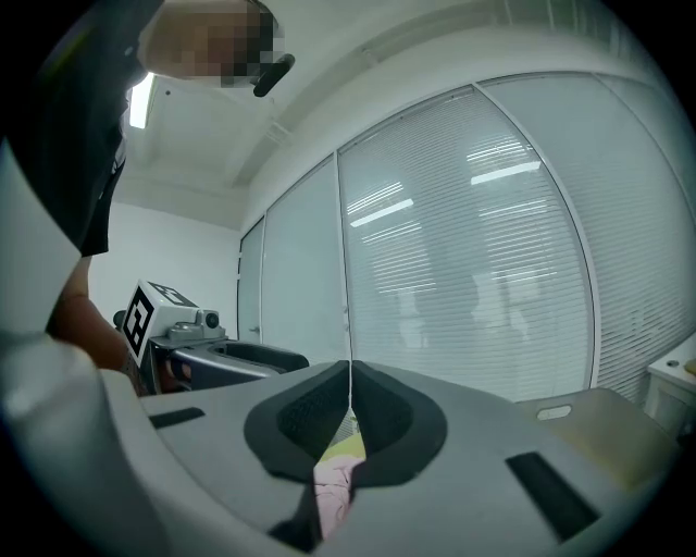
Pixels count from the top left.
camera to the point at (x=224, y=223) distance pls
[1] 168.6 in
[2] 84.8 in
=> 2
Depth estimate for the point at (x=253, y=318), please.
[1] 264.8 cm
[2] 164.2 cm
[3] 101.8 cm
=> 2
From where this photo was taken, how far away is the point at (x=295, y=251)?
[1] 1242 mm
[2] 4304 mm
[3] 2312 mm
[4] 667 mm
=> 1
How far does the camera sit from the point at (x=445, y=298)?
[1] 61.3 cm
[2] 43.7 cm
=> 1
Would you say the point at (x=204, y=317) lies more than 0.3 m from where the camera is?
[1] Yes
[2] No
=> 2
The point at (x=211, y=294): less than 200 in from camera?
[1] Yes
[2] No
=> 1
